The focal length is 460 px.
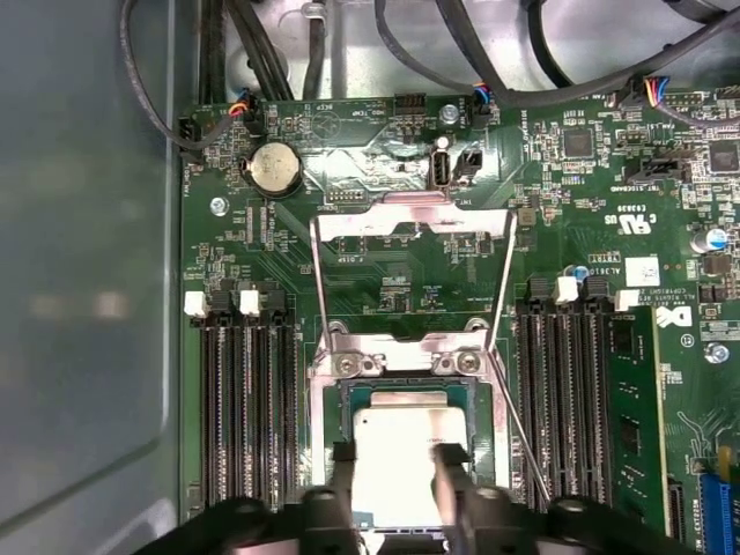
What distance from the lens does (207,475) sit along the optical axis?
0.177m

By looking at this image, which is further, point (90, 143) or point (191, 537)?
point (90, 143)

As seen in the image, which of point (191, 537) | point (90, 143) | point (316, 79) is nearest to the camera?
point (191, 537)

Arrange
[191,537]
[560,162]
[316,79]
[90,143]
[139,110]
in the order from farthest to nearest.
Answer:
1. [316,79]
2. [560,162]
3. [139,110]
4. [90,143]
5. [191,537]

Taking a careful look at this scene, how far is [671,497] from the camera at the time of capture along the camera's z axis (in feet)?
0.539

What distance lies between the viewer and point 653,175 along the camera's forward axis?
0.176 meters

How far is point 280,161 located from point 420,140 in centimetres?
5.7

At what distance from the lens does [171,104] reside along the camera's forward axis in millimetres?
183

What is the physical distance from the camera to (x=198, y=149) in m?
0.183

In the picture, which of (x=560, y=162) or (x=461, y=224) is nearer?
(x=461, y=224)

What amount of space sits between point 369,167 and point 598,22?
0.409 feet

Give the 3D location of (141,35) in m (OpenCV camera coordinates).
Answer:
(-0.083, -0.090, 0.164)

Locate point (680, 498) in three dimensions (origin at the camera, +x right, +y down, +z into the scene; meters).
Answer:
(0.113, 0.078, 0.165)

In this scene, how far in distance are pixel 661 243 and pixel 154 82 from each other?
208mm

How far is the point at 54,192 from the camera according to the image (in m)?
0.119

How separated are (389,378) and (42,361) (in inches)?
4.34

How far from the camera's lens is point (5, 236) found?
4.04 inches

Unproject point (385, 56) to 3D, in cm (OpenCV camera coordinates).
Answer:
(0.7, -10.3, 20.5)

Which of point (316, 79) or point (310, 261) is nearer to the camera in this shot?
point (310, 261)

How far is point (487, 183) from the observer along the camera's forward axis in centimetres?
18.5

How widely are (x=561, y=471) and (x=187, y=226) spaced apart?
0.578 ft

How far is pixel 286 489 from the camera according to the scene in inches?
6.92
